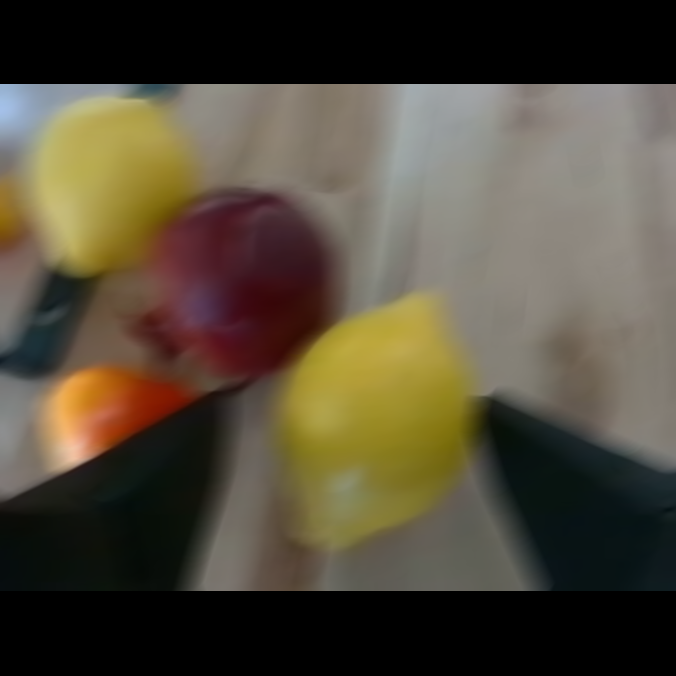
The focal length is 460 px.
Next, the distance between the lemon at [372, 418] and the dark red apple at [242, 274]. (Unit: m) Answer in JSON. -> {"estimate_m": 0.043}
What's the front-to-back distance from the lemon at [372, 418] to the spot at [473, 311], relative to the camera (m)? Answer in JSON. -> {"estimate_m": 0.051}
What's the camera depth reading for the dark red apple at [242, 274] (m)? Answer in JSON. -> {"estimate_m": 0.102}
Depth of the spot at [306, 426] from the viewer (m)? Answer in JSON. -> {"estimate_m": 0.094}
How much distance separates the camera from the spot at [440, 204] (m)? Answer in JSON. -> {"estimate_m": 0.157}
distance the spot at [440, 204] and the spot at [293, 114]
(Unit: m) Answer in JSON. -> {"estimate_m": 0.066}
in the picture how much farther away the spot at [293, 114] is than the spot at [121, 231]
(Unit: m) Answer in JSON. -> {"estimate_m": 0.051}
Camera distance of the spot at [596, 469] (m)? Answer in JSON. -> {"estimate_m": 0.071}
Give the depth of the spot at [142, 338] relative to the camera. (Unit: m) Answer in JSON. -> {"estimate_m": 0.134}
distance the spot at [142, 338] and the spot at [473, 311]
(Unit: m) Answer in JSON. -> {"estimate_m": 0.101}
